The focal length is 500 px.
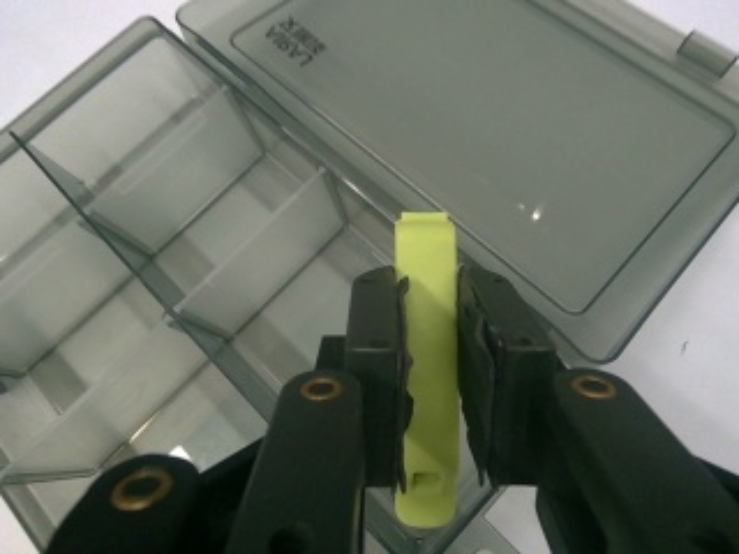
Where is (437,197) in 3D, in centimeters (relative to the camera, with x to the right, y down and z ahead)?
(2.5, -2.9, 18.3)

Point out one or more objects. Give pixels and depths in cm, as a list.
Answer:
- flat lime-green plastic clip [426,347]: 8.8 cm

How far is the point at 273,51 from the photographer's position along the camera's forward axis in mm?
203

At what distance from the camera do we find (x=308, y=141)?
6.47 inches

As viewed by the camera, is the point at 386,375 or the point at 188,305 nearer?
the point at 386,375

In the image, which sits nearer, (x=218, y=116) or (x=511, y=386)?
(x=511, y=386)

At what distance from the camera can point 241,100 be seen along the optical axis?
174 millimetres

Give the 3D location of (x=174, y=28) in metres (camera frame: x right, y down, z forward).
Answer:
(-0.092, -0.117, 0.237)

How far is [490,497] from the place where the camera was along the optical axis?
0.12 meters

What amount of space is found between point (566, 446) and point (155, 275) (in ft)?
0.55

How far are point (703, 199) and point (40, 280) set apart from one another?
0.743 feet

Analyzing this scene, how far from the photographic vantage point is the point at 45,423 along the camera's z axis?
18.4cm

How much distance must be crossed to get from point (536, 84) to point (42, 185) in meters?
0.20

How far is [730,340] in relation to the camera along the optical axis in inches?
6.47

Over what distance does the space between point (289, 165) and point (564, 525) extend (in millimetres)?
168

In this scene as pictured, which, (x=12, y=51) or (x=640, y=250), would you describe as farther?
(x=12, y=51)

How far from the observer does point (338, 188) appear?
6.48 inches

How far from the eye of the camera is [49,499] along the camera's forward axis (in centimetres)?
14.8
